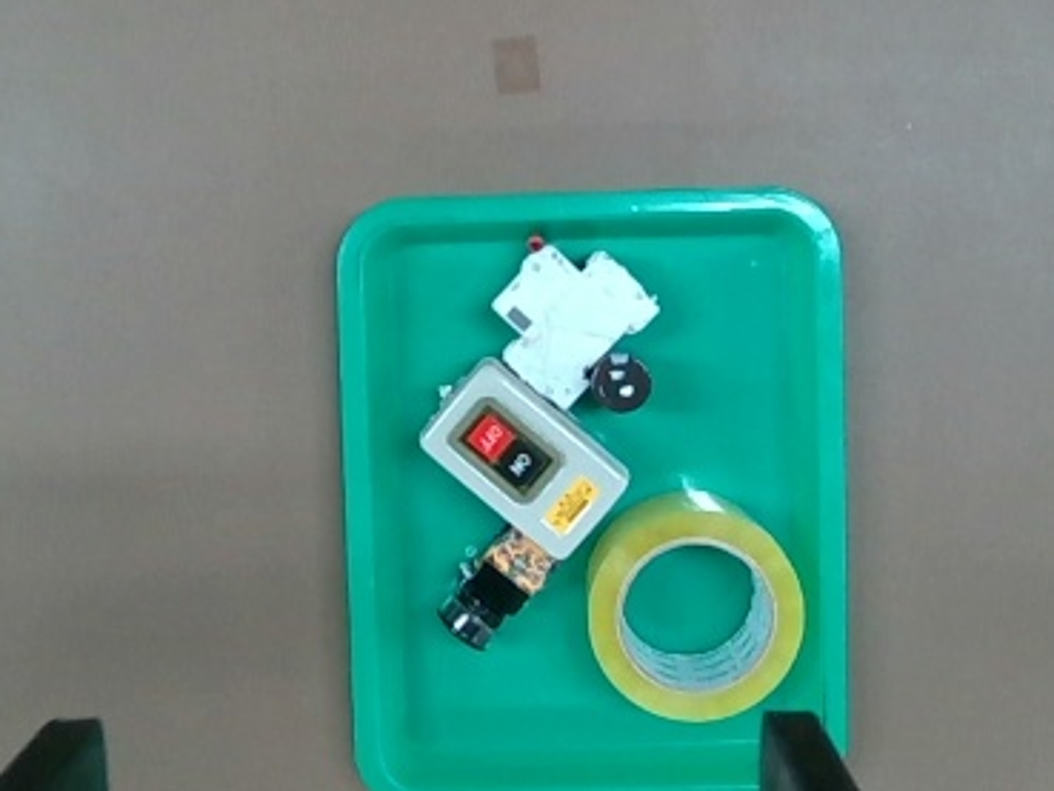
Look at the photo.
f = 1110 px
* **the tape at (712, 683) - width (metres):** 0.110
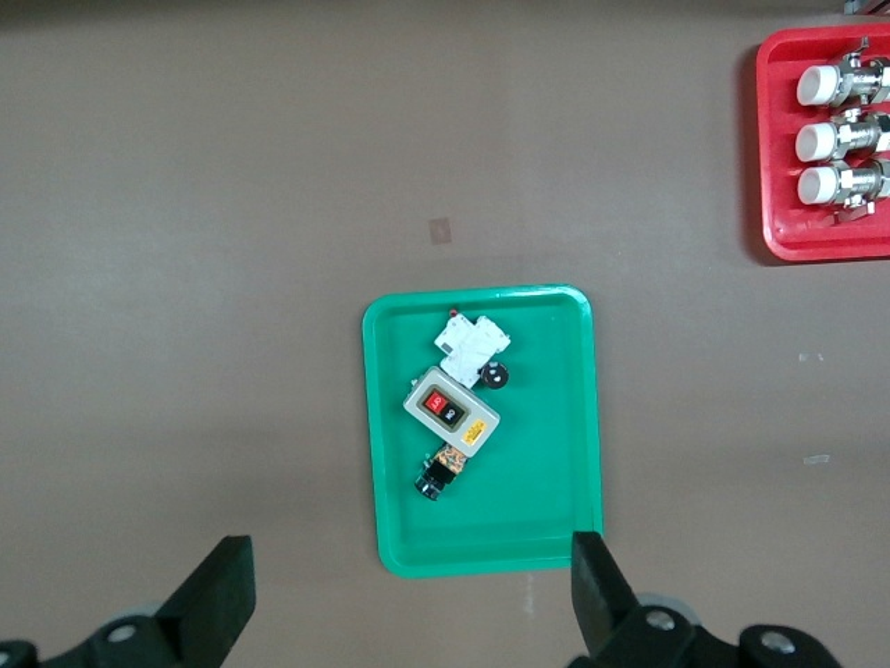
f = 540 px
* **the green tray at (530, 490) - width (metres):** 0.262
